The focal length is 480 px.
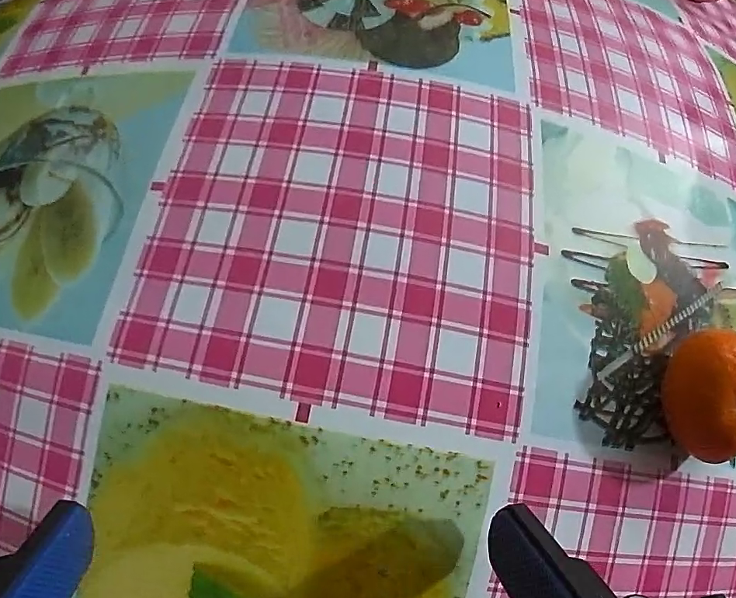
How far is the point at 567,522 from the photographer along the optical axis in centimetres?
12.0

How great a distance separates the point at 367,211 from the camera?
0.481 ft

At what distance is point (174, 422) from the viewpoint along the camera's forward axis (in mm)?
121

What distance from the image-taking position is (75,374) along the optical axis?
0.404ft

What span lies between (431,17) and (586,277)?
0.412 ft

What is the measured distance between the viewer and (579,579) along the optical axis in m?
0.07

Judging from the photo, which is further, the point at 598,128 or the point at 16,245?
the point at 598,128

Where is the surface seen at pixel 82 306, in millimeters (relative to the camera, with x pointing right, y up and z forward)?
(-89, 0, 130)

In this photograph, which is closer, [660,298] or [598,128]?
[660,298]

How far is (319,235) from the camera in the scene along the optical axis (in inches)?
5.63

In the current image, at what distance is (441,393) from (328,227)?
0.06 meters

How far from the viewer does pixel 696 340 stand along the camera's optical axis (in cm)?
11.8

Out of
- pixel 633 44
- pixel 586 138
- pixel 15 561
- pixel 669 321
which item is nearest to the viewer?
pixel 15 561

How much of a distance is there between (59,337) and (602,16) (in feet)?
0.93

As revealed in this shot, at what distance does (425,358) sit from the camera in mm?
133

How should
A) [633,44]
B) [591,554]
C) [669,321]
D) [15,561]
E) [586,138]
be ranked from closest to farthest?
[15,561] < [591,554] < [669,321] < [586,138] < [633,44]

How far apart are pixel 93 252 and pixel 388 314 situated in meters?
0.10

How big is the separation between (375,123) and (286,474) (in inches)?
4.62

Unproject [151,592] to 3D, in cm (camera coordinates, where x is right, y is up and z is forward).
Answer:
(-5.8, -8.1, 10.4)

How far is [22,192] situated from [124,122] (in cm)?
4.8

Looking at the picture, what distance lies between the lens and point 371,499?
4.67 inches

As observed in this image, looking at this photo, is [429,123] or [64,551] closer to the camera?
[64,551]

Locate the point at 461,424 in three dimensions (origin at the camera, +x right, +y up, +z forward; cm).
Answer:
(2.7, -3.4, 12.7)
